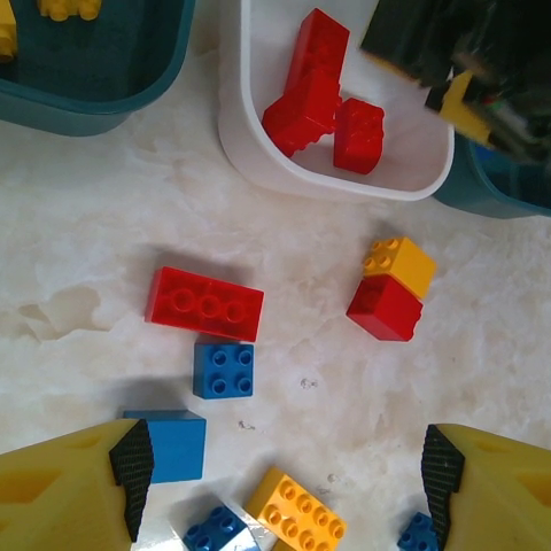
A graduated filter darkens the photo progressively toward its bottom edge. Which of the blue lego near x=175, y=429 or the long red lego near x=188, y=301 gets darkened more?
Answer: the blue lego
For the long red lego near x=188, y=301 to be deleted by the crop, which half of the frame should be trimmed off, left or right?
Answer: left
